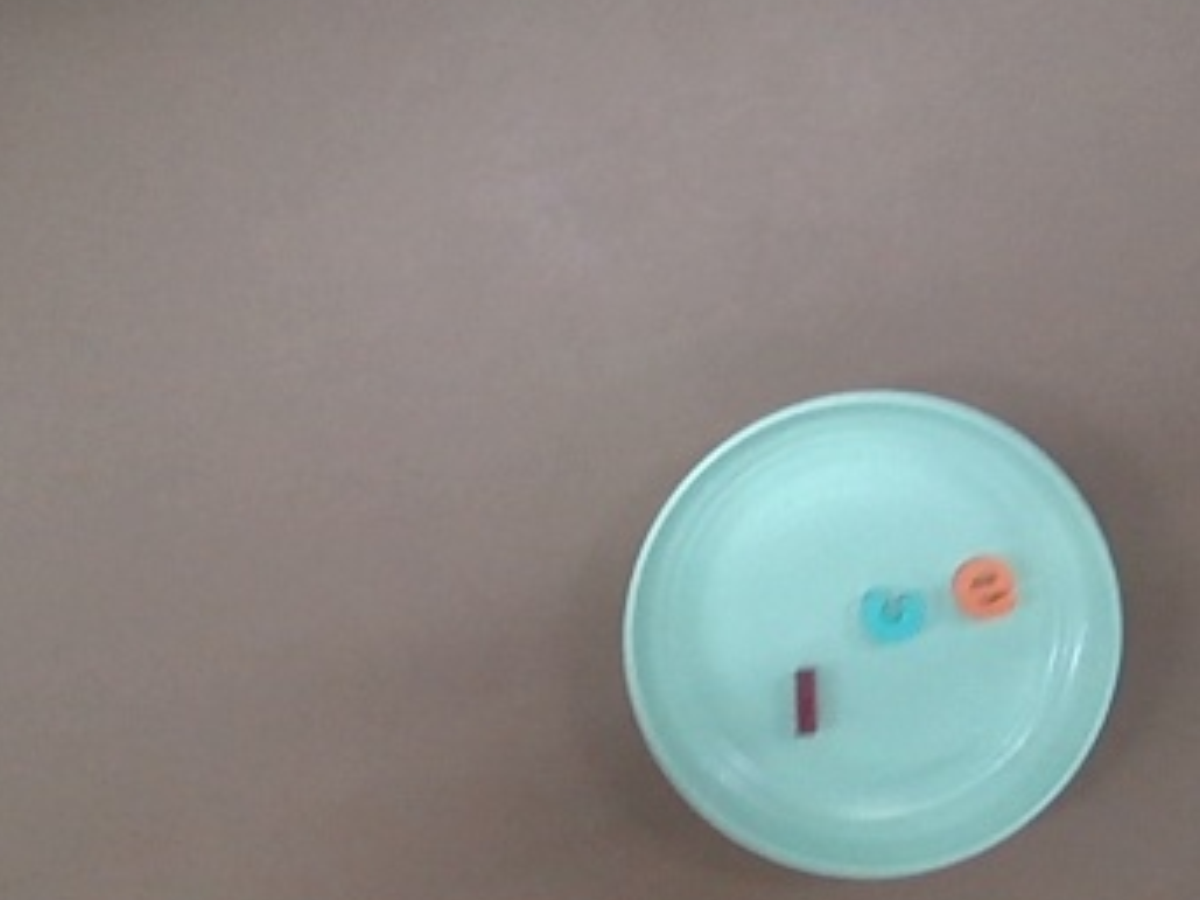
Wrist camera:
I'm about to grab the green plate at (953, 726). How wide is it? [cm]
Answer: 19.6 centimetres
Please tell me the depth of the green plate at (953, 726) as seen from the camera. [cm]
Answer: 56.1 centimetres
